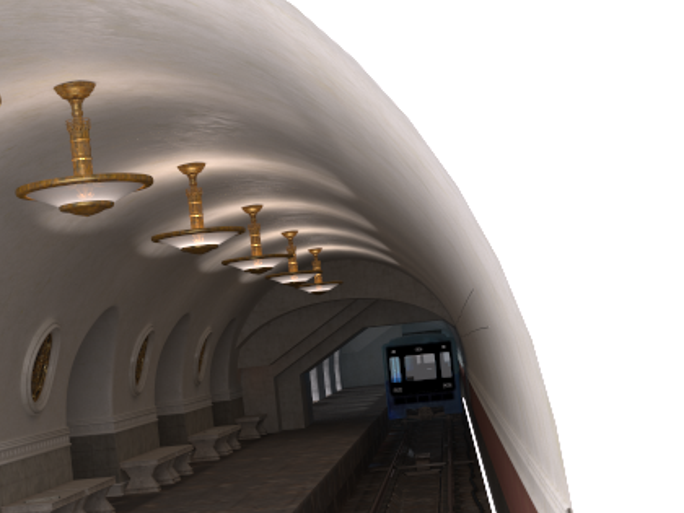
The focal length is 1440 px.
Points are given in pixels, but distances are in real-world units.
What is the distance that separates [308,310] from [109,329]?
1409cm

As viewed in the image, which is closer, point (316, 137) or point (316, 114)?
point (316, 114)

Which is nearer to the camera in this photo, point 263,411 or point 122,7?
point 122,7

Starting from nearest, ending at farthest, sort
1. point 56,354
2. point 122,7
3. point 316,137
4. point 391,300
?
point 122,7 < point 316,137 < point 56,354 < point 391,300

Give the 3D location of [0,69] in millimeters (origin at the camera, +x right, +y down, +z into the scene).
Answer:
(-2275, -1252, 9576)

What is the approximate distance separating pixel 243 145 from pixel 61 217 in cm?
248

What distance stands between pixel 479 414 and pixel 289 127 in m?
13.4

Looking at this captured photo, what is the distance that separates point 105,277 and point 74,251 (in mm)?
2336

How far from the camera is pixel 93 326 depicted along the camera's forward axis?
70.3 ft

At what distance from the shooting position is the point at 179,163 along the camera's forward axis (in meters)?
15.1

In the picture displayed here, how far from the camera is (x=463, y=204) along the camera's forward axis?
5685 mm

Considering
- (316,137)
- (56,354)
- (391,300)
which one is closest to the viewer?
(316,137)

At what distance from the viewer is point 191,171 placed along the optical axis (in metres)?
15.2

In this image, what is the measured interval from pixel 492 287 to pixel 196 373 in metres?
22.8

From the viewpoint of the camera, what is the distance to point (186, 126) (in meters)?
12.7

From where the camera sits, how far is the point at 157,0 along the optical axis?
24.5ft

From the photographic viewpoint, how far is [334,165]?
12772 mm

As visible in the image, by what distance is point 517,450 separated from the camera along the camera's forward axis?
30.1ft

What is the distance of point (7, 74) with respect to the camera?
974 centimetres

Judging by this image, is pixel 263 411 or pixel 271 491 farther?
pixel 263 411

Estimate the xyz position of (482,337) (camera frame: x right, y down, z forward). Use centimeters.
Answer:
(121, 71, 1261)

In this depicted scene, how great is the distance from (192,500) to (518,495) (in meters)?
10.1

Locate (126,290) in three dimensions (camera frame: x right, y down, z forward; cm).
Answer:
(-312, 49, 2073)
